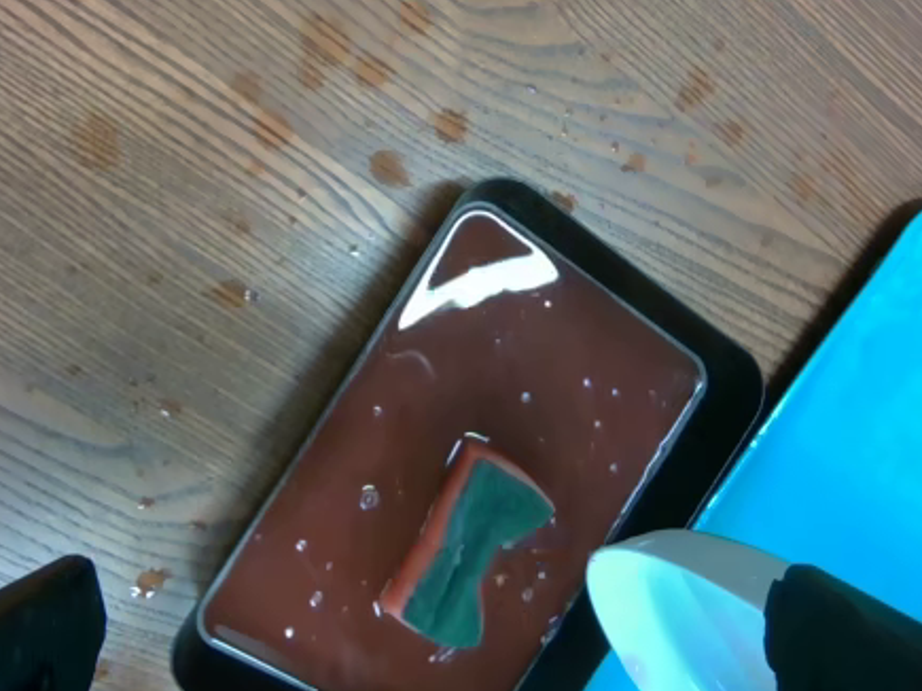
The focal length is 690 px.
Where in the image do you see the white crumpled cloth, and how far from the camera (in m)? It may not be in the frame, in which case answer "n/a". n/a
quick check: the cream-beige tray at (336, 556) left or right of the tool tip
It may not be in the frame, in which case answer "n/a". n/a
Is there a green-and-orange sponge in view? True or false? true
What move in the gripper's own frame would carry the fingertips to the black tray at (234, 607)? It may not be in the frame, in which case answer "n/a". Roughly 0.098m to the left, 0.184m down and 0.172m forward.
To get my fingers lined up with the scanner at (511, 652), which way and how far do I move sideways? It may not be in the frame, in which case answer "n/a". n/a
